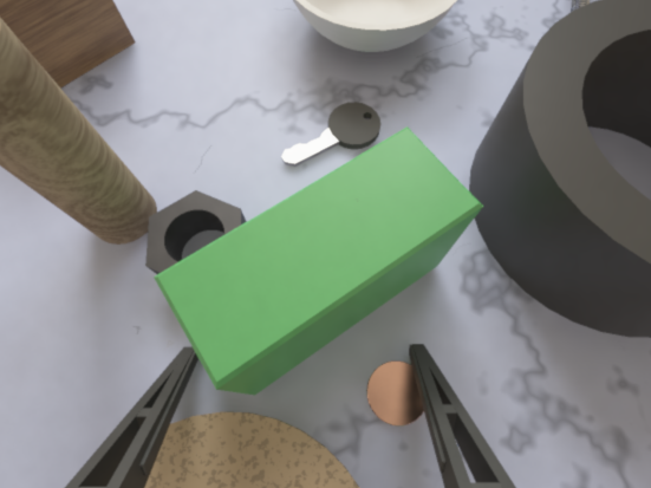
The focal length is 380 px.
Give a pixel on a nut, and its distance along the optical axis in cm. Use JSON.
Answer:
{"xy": [187, 226], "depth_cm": 14.4}

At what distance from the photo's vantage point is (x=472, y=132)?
0.17 meters

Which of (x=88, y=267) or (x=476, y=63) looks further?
(x=476, y=63)

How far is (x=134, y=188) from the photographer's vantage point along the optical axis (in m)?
0.14

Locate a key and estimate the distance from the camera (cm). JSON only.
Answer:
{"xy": [339, 132], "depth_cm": 16.6}

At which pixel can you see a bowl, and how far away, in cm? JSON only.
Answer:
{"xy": [375, 5], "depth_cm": 19.7}

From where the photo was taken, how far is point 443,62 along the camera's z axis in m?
0.19

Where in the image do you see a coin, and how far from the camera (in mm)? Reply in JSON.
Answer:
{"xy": [395, 394], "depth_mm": 125}

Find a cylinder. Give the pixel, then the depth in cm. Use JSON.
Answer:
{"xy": [39, 129], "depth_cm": 9.6}

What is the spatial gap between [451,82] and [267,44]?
9.1cm

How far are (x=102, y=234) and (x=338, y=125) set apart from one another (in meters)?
0.10

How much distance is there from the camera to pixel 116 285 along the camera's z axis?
0.14 metres

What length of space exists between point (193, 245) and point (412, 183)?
90 millimetres

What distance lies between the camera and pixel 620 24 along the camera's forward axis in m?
0.13

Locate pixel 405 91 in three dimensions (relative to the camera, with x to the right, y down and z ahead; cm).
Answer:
(3.8, -7.1, 17.9)

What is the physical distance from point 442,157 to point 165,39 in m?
0.15

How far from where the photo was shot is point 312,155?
0.16m

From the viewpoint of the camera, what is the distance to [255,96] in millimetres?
179

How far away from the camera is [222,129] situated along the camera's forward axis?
0.17m

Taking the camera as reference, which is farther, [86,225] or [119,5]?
[119,5]

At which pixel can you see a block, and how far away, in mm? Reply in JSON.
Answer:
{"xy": [317, 262], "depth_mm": 94}

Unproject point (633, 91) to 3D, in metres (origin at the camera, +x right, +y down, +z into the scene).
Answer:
(0.122, -0.060, 0.150)
